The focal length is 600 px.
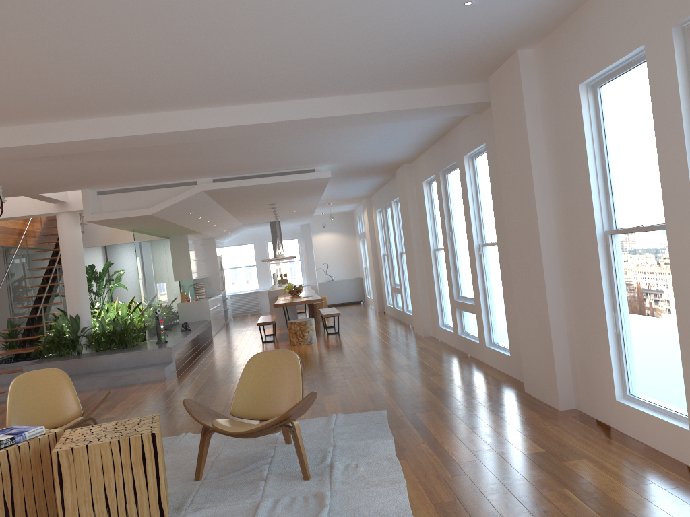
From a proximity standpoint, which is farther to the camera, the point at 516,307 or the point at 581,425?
the point at 516,307

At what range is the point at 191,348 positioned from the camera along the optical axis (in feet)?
37.3

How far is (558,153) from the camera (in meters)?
4.40

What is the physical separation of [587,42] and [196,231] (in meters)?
9.82

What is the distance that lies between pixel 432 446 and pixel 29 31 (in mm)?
3554

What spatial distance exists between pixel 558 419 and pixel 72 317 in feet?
24.0

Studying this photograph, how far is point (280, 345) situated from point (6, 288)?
722cm

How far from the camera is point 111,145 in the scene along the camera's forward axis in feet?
17.8

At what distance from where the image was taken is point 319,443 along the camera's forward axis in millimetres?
4489

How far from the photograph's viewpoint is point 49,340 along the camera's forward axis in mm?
9104

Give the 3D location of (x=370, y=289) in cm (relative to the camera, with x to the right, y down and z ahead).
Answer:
(70, 84, 1606)

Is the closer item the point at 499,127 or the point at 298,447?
the point at 298,447

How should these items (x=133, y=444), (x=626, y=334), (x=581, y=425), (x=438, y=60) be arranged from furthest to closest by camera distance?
(x=438, y=60), (x=581, y=425), (x=626, y=334), (x=133, y=444)

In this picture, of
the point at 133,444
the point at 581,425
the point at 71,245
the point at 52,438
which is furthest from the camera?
the point at 71,245

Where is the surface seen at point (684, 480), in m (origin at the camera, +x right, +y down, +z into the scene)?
(1.77, 1.16, 3.12)

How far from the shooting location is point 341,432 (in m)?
4.68

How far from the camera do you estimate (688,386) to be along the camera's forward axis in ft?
10.6

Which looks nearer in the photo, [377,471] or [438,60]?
[377,471]

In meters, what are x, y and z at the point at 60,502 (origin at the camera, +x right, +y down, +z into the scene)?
(-1.51, 1.30, 3.18)

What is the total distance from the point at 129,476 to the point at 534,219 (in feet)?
11.0

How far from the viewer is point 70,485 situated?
320cm

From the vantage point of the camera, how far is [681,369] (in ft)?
11.1

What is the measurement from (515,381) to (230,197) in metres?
5.50
